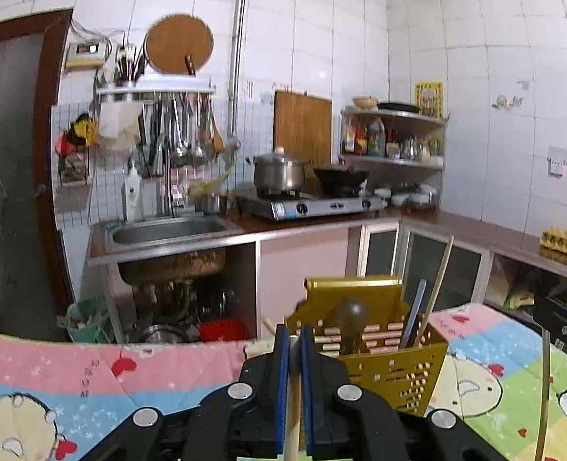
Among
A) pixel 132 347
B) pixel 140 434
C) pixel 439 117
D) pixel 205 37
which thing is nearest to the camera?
pixel 140 434

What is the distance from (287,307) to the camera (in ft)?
4.494

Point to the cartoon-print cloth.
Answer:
[25,418]

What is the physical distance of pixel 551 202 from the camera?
129.4 cm

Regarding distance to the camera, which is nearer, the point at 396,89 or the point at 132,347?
the point at 132,347

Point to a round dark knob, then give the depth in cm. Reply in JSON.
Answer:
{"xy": [349, 312], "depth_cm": 29.1}

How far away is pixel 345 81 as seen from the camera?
1.968m

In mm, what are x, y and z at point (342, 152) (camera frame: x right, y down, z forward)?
(408, -555, 2053)

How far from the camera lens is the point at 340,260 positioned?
1.512 meters

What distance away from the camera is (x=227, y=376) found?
361mm

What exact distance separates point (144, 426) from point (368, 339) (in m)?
0.290

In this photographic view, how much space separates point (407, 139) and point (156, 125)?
1566mm

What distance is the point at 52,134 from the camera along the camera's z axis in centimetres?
107.4

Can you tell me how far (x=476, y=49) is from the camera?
59.75 inches

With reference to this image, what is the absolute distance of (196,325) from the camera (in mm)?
1365

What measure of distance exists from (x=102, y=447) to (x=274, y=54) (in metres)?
1.939

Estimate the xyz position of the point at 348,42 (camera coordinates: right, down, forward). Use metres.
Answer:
(0.463, -1.412, 1.912)

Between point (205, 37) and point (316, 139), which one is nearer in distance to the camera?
point (205, 37)

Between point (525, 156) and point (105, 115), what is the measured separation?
7.491 feet
